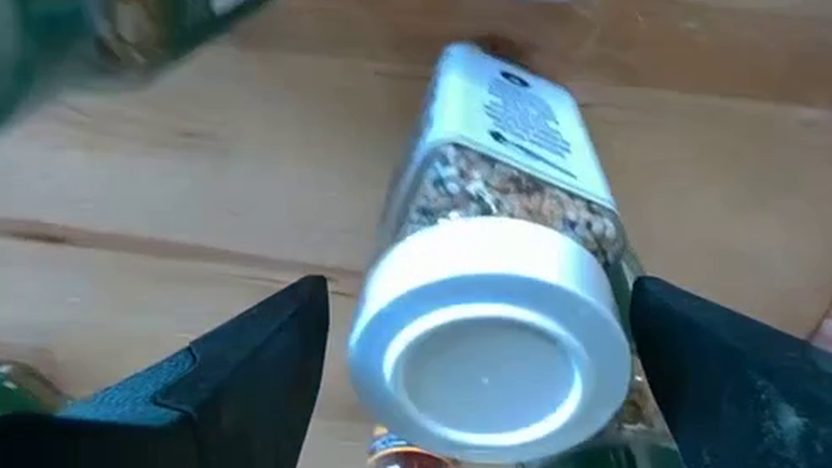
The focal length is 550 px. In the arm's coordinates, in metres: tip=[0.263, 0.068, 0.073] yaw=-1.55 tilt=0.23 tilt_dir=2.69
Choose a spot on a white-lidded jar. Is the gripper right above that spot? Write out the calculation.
White-lidded jar: pixel (490, 348)
Spot straight below the gripper: (484, 298)
Error right in the image ≈ 0.001 m
Error up in the image ≈ 0.012 m (measured parallel to the ground, though from here the point appears below the landing spot)
Image right, in the arm's axes = (cos(yaw), sin(yaw)) = (cos(-1.55), sin(-1.55)) = (0.021, -1.000)
Image up, in the arm's axes = (-sin(yaw), cos(yaw)) = (1.000, 0.021)
Move = error right * image right + error up * image up = 0.001 * (0.021, -1.000) + 0.012 * (1.000, 0.021) = (0.012, -0.001) m
Target = tip + move = (0.263, 0.068) + (0.012, -0.001) = (0.275, 0.067) m
Length of the move = sqrt(0.012^2 + (-0.001)^2) = 0.012 m
Lined up (within 0.02 m)? 0.012 < 0.02, so yes
